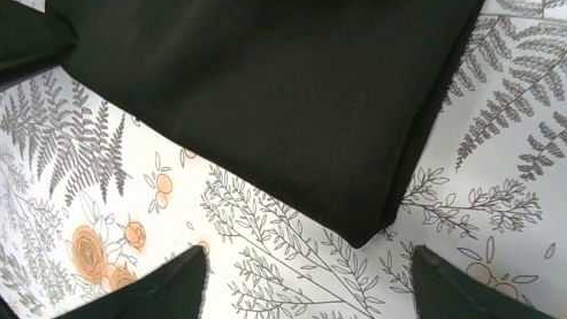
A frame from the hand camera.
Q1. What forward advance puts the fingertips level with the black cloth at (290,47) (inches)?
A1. 3.2 inches

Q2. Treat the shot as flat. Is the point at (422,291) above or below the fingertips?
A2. below

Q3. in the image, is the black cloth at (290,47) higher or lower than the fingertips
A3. higher

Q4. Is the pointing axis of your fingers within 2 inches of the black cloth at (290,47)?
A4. yes

